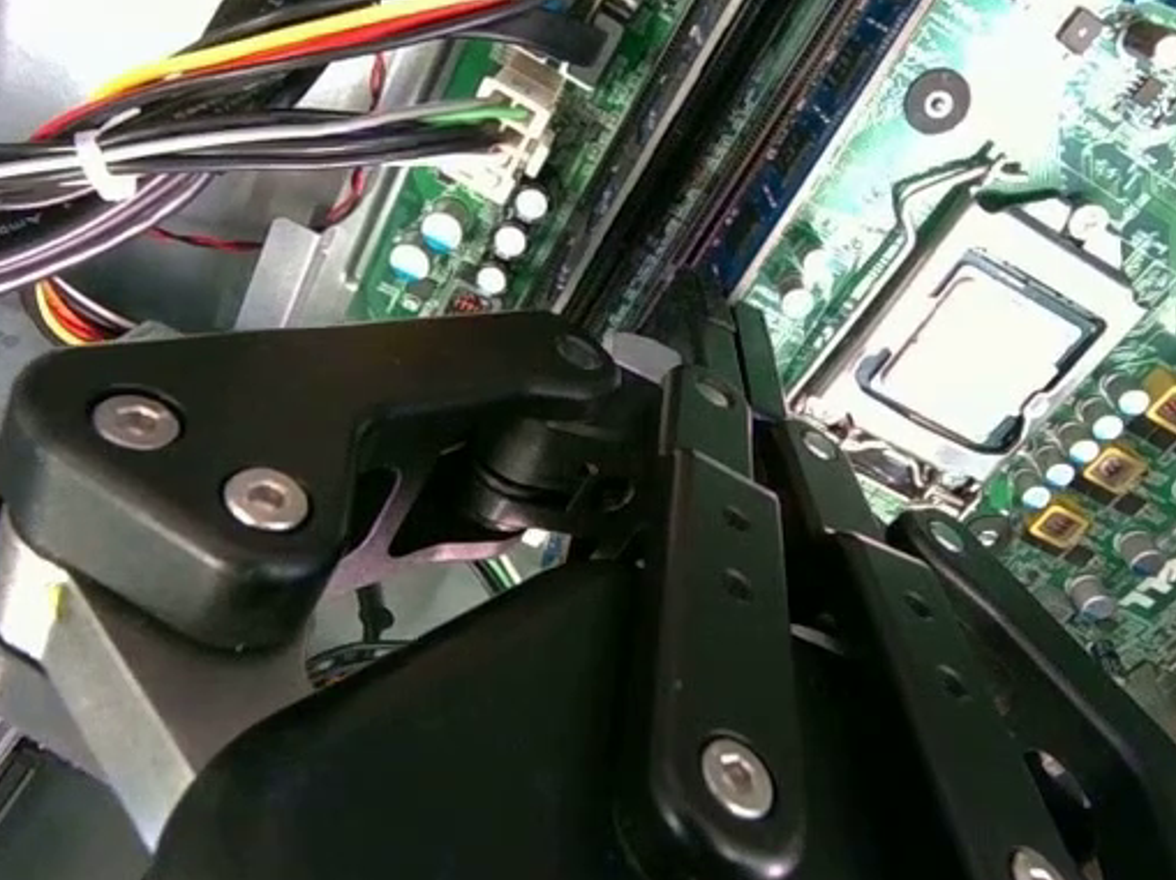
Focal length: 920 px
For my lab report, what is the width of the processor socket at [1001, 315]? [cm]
about 5.5 cm
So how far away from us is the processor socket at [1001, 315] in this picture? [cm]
about 18.3 cm
